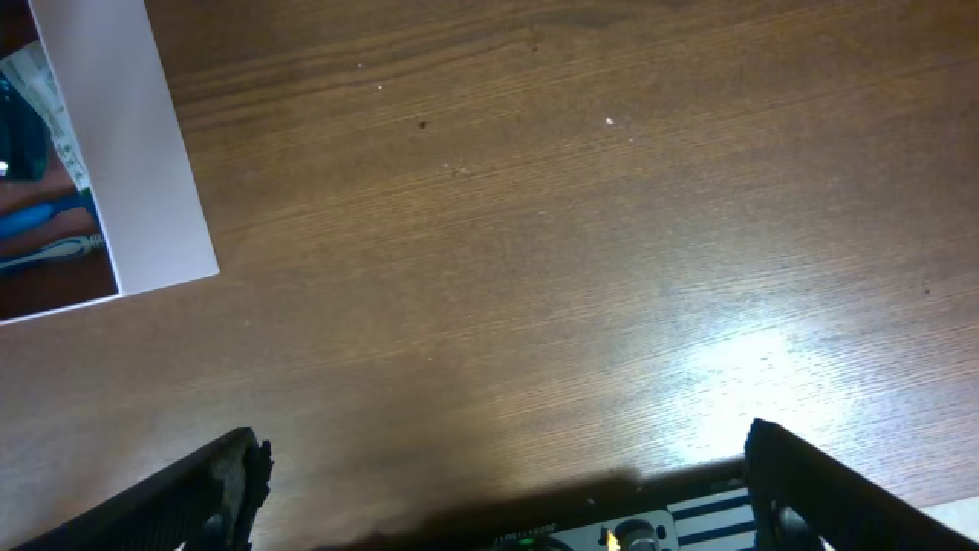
Could you work out how far sideways the hand needs to shift to line up with the toothbrush at pixel (72, 247) in centimeters?

28.5 left

Depth estimate for the toothbrush at pixel (72, 247), please. Give it in centimeters.

33.8

